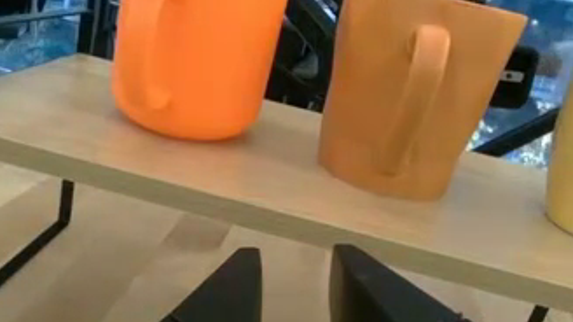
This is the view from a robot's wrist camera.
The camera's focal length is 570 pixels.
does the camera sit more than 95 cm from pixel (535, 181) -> No.
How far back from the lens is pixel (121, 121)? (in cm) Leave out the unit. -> 29.3
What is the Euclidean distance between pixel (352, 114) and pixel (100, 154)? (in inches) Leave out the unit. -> 4.7
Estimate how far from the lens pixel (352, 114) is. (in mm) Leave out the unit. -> 280
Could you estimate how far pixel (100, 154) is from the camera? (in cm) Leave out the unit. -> 24.5
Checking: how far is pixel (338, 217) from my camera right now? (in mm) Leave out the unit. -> 244
